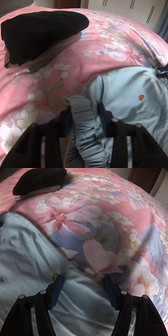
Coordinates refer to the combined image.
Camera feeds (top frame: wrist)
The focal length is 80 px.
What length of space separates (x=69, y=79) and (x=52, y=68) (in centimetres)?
4.9

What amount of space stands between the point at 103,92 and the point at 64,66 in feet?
0.30

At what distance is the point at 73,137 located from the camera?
88mm

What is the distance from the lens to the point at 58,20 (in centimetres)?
15.4

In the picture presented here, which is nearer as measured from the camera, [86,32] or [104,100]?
[104,100]

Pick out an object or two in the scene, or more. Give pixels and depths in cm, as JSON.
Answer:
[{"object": "pink floral bedspread", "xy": [47, 77], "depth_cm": 14.8}, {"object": "light blue pants", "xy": [133, 93], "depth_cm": 13.5}, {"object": "folded black garment", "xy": [40, 35], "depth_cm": 13.5}]

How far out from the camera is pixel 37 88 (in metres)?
0.14

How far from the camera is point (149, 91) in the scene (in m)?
0.14

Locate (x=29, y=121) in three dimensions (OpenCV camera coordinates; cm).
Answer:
(-9.0, 6.1, 9.9)

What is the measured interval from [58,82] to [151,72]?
246 millimetres

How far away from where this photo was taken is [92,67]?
0.538 ft

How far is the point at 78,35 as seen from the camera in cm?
22.2

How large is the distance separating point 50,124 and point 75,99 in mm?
48

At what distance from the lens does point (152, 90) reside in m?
0.13

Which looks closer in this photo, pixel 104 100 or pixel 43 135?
pixel 43 135

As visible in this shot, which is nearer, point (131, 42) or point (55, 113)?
point (55, 113)

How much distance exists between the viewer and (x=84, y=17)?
0.625 feet

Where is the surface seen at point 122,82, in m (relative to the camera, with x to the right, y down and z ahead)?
(0.072, -0.003, 0.139)
